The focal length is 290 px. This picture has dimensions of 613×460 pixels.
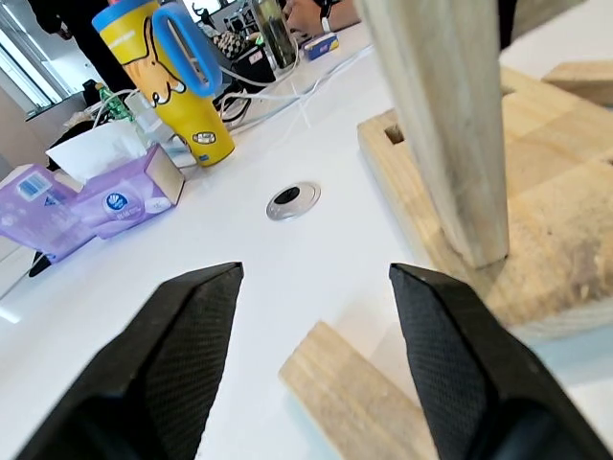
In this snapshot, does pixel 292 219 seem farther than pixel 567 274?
Yes

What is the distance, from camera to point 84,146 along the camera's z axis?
381 mm

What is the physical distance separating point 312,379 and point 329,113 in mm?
380

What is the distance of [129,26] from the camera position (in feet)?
1.134

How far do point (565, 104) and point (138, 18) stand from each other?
0.446 meters

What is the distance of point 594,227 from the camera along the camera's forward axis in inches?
5.09

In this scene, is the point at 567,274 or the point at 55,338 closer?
the point at 567,274

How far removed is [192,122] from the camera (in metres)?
0.426

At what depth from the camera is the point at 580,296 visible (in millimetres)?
113

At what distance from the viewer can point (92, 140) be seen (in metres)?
0.380

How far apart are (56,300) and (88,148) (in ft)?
0.655

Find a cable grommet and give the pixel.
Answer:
(292, 198)

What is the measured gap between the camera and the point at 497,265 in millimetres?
136

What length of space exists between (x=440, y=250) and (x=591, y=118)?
13.5cm

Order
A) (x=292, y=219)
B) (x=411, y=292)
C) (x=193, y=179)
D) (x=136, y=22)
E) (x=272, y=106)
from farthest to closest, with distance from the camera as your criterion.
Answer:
(x=272, y=106)
(x=193, y=179)
(x=136, y=22)
(x=292, y=219)
(x=411, y=292)

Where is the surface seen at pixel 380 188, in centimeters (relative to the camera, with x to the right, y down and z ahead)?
(5.8, -5.4, 24.8)

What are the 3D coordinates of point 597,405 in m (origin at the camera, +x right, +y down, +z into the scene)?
(0.109, 0.059, 0.108)

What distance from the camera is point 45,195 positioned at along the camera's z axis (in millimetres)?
394
